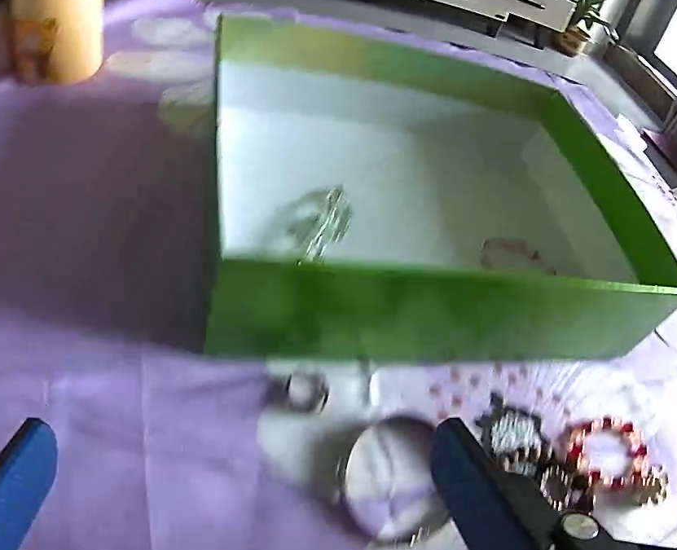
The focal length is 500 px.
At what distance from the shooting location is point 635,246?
29.8 centimetres

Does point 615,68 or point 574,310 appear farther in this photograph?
point 615,68

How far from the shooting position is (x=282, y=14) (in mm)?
480

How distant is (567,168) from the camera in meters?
0.365

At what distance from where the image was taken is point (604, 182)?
12.85 inches

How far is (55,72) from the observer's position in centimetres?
30.4

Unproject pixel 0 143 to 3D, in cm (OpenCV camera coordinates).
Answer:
(-21.1, -8.7, 25.7)

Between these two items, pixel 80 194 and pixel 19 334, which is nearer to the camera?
pixel 19 334

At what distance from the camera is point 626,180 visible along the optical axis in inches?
12.01

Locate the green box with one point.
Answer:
(437, 314)

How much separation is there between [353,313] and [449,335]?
0.181 feet

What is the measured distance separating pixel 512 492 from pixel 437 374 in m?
0.166

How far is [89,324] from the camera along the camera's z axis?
20.6 centimetres

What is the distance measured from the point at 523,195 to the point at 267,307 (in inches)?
10.61

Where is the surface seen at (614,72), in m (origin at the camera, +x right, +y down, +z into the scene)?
(1.702, -1.172, 2.487)

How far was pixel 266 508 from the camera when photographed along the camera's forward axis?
0.183 m

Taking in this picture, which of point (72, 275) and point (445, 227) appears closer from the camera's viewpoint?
point (72, 275)

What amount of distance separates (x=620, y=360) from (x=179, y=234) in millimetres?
296
